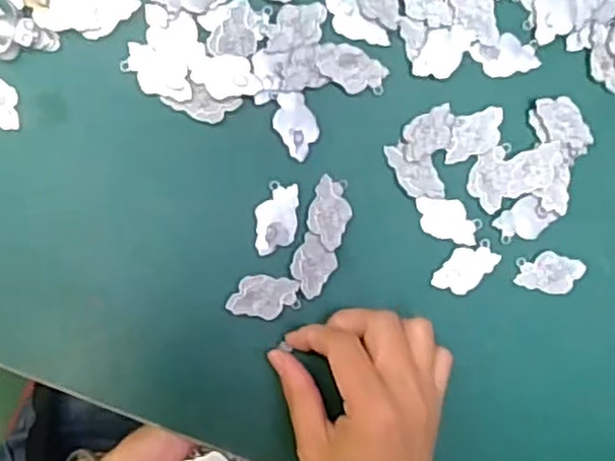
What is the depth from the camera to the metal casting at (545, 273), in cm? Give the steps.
Edge pixels: (517, 262), (581, 278)
True span across the line of sight: about 3.6 cm
Span in the image = sqrt((581 - 517)^2 + (278 - 262)^2) = 66 px
Focal length: about 720 px
Distance = focal length * true span / span in the image = 720 * 3.6 / 66 = 39.3 cm
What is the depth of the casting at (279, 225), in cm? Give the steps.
Edge pixels: (276, 183), (274, 252)
True span across the line of sight: about 3.6 cm
Span in the image = sqrt((276 - 274)^2 + (252 - 183)^2) = 69 px
Distance = focal length * true span / span in the image = 720 * 3.6 / 69 = 37.6 cm
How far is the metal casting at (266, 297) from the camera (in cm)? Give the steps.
Edge pixels: (232, 293), (299, 303)
True span across the line of sight: about 3.5 cm
Span in the image = sqrt((299 - 232)^2 + (303 - 293)^2) = 68 px
Distance = focal length * true span / span in the image = 720 * 3.5 / 68 = 37.1 cm
